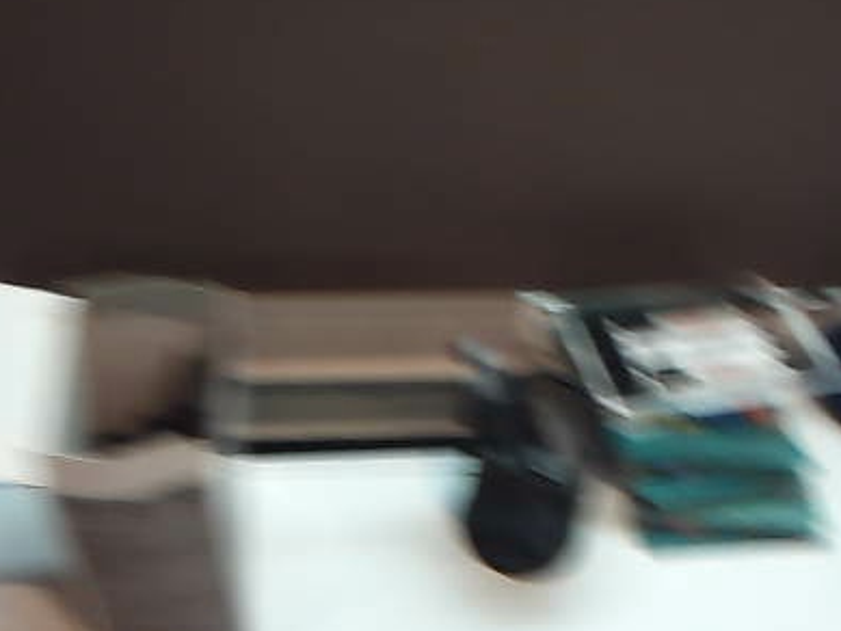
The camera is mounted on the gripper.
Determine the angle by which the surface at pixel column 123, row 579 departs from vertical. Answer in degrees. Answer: approx. 2 degrees
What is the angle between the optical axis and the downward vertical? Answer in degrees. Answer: approx. 46 degrees
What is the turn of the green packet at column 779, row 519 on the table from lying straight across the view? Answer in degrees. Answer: approx. 4 degrees
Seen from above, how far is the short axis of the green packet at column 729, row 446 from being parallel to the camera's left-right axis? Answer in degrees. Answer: approx. 83 degrees
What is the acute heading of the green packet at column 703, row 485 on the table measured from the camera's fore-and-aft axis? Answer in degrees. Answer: approx. 77 degrees
